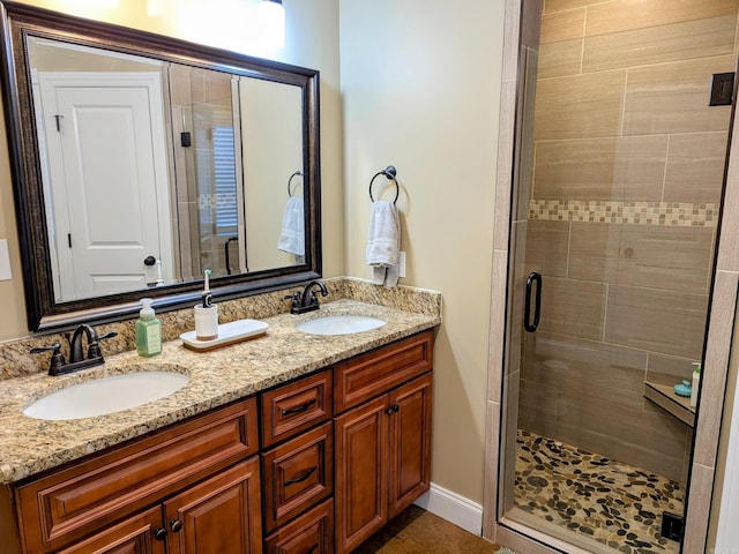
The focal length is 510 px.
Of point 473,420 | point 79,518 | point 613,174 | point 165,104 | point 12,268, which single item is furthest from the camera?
point 613,174

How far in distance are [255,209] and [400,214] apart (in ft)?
2.11

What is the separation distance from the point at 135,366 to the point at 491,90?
1.62 m

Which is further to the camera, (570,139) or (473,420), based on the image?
(570,139)

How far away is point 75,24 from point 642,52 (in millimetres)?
2434

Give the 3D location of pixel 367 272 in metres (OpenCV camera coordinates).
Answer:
(-0.01, -0.02, 2.51)

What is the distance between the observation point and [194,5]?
1855 millimetres

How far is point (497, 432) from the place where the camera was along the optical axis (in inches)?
85.7

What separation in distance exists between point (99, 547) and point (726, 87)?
248cm

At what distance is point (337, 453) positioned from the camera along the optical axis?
185 cm

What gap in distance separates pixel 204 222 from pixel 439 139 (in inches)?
40.2

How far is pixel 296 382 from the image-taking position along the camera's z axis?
5.44 feet

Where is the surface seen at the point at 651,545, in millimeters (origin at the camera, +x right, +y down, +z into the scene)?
(1174, 1117, 2125)

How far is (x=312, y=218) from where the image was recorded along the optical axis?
2408 millimetres

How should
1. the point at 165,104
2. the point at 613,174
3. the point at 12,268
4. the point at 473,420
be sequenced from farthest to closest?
1. the point at 613,174
2. the point at 473,420
3. the point at 165,104
4. the point at 12,268

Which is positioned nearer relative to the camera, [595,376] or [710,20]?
[710,20]

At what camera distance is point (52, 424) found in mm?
1246

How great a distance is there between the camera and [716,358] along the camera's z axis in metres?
1.64

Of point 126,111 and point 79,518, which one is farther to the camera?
point 126,111

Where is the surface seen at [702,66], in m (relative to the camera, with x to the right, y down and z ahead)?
(1.51, -0.95, 2.31)

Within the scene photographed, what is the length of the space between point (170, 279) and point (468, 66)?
1.43 metres

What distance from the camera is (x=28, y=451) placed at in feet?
3.65

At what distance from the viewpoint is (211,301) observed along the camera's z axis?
1964mm
